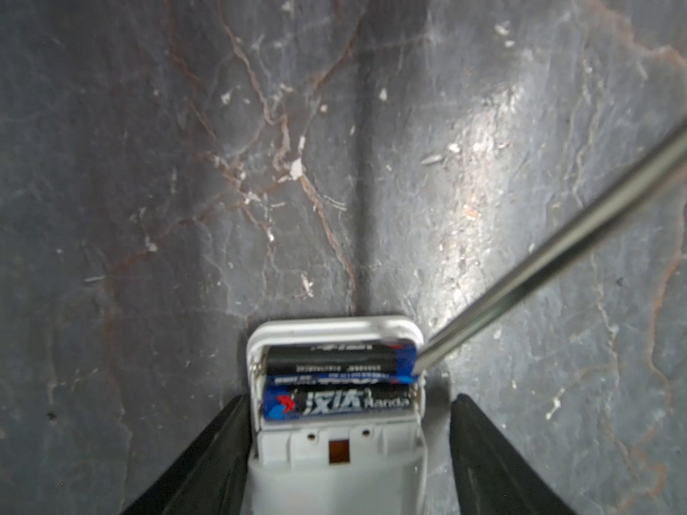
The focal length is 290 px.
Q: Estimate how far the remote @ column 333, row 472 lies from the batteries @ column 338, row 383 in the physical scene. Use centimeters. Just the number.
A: 2.4
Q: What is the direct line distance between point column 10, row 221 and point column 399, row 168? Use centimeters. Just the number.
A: 11.3
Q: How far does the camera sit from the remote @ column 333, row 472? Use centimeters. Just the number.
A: 8.3
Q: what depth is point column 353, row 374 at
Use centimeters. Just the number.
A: 8.2
